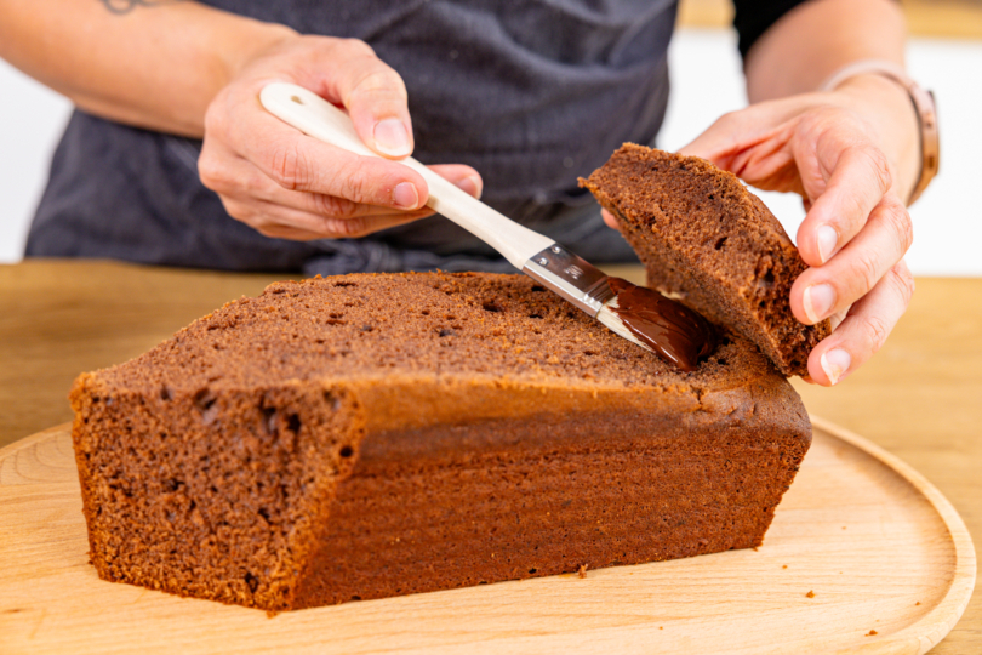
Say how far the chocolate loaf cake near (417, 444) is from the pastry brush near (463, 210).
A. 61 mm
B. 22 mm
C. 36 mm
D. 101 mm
D
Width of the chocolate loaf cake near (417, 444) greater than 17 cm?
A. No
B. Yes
A
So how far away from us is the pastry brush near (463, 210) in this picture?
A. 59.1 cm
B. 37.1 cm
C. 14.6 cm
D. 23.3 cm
B
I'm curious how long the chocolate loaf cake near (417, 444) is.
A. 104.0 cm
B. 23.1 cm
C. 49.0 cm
B
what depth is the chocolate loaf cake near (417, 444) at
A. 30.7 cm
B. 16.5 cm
A
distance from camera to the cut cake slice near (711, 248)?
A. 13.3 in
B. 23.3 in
A
